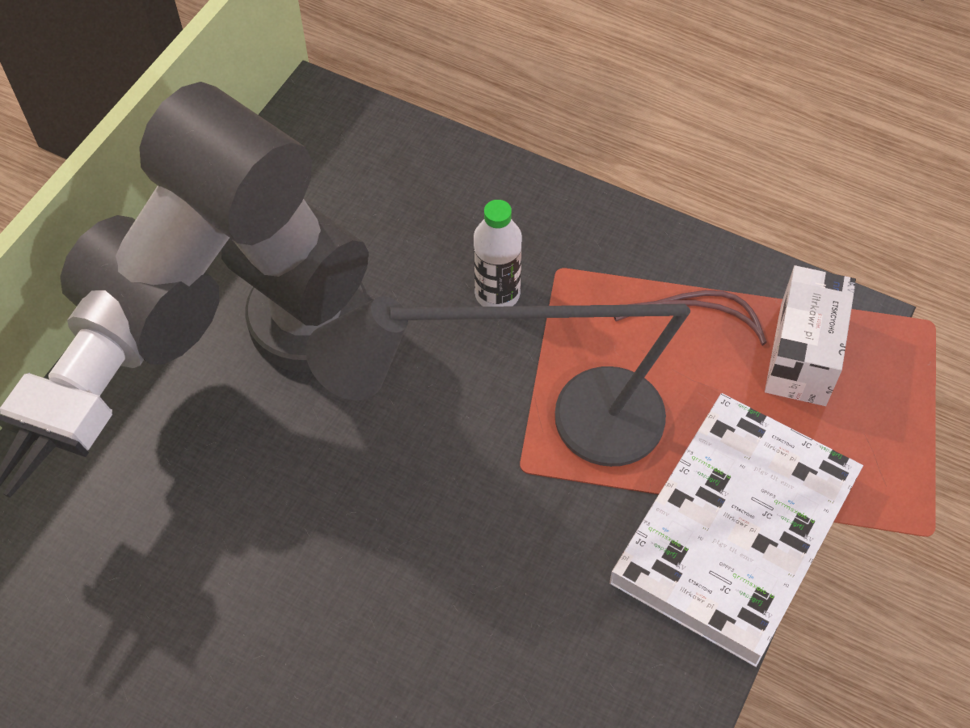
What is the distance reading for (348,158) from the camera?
1.679 metres

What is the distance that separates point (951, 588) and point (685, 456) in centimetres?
96.3

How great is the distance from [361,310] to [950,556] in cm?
135.5

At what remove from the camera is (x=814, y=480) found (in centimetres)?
139.7

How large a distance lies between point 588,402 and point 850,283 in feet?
1.067

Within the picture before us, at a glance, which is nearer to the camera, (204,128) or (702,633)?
(204,128)

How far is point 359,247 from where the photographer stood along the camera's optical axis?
1.414 meters

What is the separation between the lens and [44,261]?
4.664 feet

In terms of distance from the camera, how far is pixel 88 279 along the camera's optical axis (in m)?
1.313

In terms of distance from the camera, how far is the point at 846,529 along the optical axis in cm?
221.0

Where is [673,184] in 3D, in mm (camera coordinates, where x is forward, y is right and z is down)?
(2597, 375, -358)

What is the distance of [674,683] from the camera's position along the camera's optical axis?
1321 mm

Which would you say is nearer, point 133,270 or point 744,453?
point 133,270

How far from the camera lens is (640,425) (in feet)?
4.761

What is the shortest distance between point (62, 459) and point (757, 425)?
77.1 centimetres

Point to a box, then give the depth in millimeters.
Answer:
[811,336], 1435 millimeters

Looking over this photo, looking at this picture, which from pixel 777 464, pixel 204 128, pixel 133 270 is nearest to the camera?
pixel 204 128

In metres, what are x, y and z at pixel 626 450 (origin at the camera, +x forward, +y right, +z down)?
(1.434, 0.155, 0.095)
